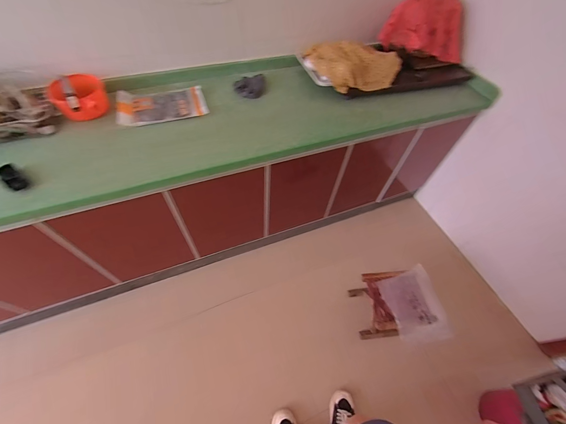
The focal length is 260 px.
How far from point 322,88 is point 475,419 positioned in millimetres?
1678

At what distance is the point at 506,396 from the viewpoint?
1.005 m

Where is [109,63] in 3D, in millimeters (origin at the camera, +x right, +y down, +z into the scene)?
(-716, -611, 1066)

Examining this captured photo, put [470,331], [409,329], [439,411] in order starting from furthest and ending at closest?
[470,331], [439,411], [409,329]

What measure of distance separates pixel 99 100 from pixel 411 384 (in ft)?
5.922

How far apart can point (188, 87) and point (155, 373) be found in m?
1.868

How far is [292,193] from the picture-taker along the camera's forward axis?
152.9 centimetres

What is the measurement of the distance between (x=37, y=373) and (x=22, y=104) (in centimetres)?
151.2

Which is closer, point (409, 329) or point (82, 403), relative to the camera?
point (409, 329)

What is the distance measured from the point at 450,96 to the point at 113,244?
1766mm

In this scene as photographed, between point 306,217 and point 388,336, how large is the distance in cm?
75.3

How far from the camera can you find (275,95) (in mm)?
1092

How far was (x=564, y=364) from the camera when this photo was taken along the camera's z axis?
1355mm

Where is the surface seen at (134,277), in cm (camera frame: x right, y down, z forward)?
(-68.9, 30.2, 120.2)

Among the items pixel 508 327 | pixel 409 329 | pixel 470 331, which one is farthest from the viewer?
pixel 470 331

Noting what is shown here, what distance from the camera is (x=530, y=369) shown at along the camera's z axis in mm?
1466

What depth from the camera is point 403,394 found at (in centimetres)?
122.4

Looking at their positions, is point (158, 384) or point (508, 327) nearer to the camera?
point (508, 327)

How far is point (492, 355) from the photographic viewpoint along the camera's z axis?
5.213 ft

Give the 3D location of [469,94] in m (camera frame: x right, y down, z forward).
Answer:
(0.986, -0.620, 1.368)

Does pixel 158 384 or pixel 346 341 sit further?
pixel 158 384

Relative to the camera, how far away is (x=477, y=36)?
1321mm

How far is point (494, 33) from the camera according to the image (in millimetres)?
1210
